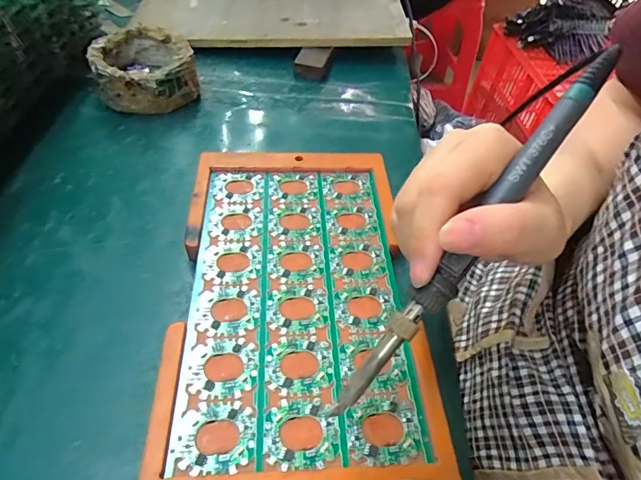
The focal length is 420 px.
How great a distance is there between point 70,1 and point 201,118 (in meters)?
0.167

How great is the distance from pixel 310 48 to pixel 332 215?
23.2cm

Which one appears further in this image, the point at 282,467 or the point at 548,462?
the point at 548,462

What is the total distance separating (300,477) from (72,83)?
382 millimetres

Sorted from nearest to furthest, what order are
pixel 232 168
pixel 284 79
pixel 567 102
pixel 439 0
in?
pixel 567 102, pixel 232 168, pixel 284 79, pixel 439 0

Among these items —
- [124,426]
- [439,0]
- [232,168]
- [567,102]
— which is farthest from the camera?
[439,0]

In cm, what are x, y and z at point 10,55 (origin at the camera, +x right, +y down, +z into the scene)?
(-23.4, -14.0, 32.0)

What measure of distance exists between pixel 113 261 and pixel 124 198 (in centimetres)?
5.8

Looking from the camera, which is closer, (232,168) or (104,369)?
(104,369)

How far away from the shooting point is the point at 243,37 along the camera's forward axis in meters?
0.437

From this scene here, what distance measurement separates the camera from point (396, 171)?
345mm

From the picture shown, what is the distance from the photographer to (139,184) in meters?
0.322

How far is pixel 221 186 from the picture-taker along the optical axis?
0.305m

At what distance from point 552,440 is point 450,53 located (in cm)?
149.4

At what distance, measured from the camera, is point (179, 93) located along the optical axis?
36.9 cm

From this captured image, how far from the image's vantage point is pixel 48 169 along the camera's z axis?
0.317 meters

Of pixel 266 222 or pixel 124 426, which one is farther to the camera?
pixel 266 222

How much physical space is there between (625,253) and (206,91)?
35.6cm

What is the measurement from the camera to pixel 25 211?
0.945 ft

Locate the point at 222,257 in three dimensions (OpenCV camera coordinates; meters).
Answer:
(-0.061, 0.011, 0.266)

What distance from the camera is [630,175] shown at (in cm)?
21.5

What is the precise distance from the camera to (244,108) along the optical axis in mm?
395

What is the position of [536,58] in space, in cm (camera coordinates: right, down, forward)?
(61.4, -51.6, 120.6)
